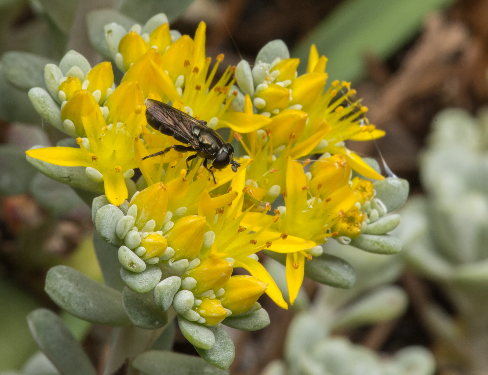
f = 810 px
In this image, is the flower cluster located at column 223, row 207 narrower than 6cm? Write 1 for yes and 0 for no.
1
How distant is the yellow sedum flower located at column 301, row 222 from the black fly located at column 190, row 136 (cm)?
1.0
